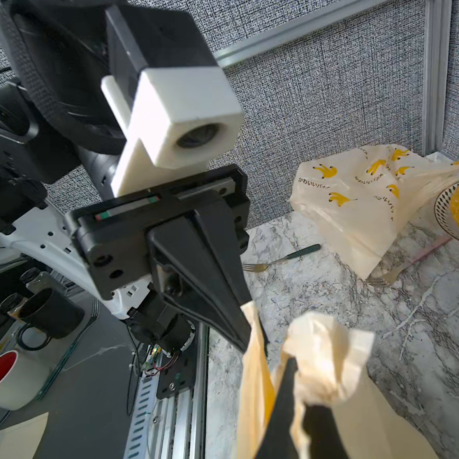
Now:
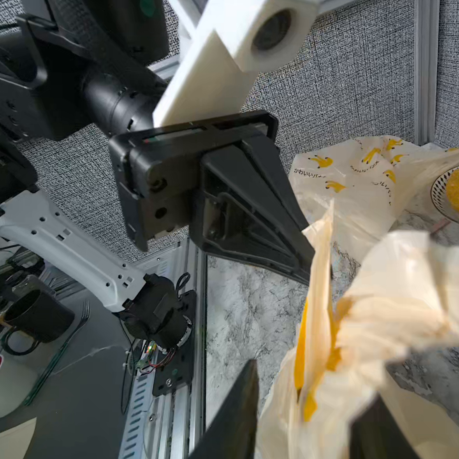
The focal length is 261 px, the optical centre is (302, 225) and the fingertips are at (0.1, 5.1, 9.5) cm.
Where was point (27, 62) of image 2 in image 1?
[21, 116]
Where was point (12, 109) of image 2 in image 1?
[9, 157]
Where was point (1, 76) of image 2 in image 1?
out of view
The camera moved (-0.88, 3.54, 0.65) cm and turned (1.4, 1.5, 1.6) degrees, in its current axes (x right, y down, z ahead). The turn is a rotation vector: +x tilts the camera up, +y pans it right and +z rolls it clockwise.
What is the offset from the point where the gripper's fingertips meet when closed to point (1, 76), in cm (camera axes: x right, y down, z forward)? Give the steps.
Same point in image 1: out of view, so can't triangulate
Depth ≈ 15.6 cm
Right of the camera ≈ -18.0 cm
Down from the camera ≈ -8.3 cm
From the fingertips = (right, down, depth) - fingertips = (-18.0, -8.3, 15.6) - (0.1, 5.1, 9.5) = (-18.1, -13.4, 6.1) cm
Between the fingers? no
